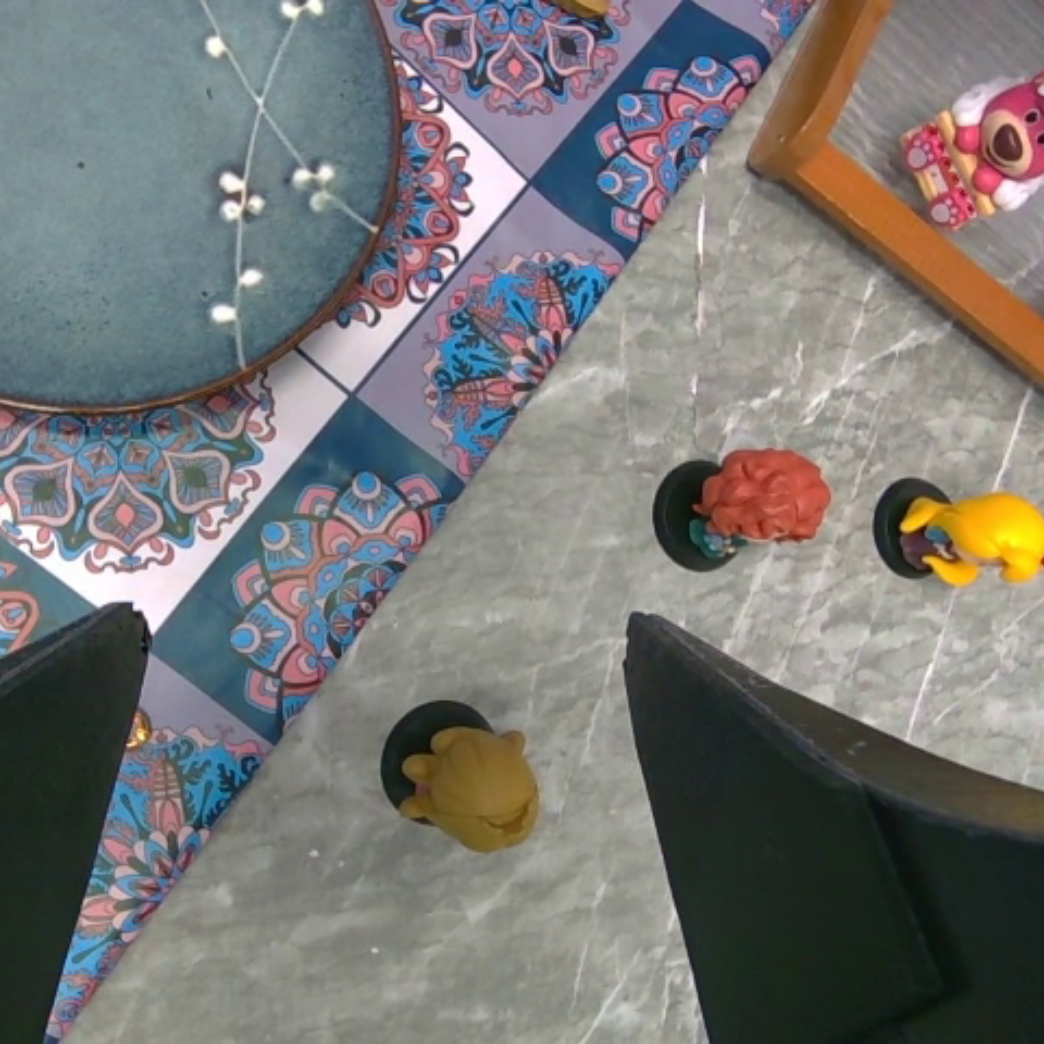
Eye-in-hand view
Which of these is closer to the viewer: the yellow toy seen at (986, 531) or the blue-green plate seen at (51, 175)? The blue-green plate
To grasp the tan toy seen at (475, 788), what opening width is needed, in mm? Around 38mm
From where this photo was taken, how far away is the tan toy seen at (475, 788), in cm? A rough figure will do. Around 27cm
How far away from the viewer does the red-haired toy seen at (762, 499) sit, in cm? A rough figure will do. Around 31cm
